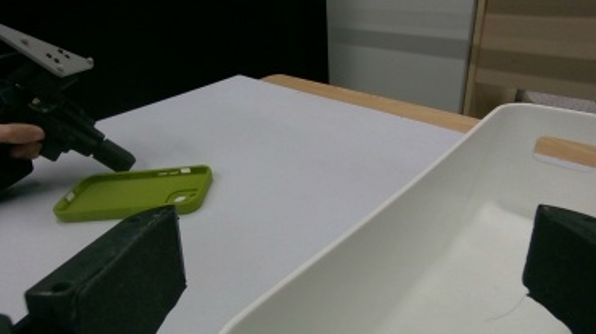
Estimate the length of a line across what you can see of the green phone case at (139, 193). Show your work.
Actual size: about 16.0 cm
Opposite edges: (59, 200), (207, 188)
Size in the image = sqrt((207 - 59)^2 + (200 - 188)^2) = 148 px
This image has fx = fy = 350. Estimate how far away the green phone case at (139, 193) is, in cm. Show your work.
Depth = focal length * actual size / size in the image = 350 * 16.0 / 148 = 37.8 cm
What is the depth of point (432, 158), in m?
0.389
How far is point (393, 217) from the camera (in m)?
0.185
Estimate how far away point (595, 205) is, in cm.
25.4
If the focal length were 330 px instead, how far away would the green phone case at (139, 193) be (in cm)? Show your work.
Depth = focal length * actual size / size in the image = 330 * 16.0 / 148 = 35.7 cm
